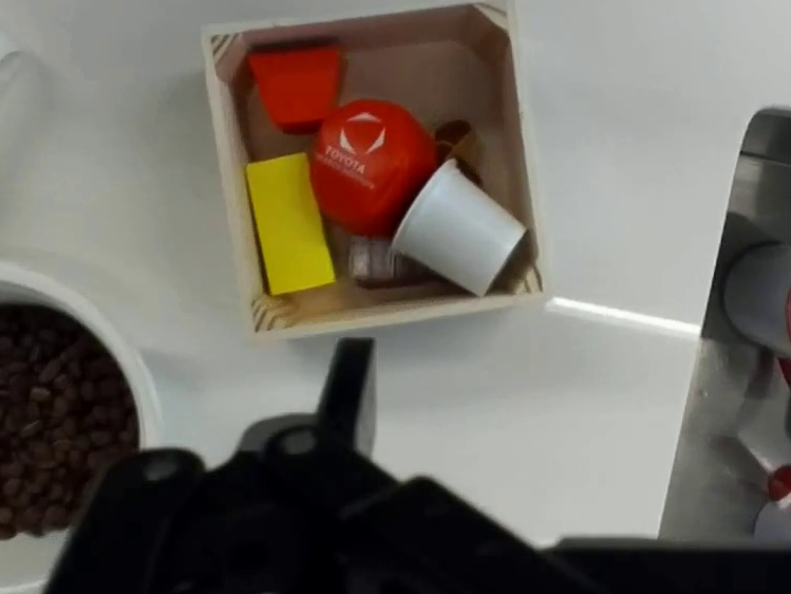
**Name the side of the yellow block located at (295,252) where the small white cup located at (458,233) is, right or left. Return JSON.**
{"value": "right"}

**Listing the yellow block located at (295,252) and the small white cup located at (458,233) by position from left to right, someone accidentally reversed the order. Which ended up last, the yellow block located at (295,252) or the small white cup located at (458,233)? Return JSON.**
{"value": "the yellow block"}

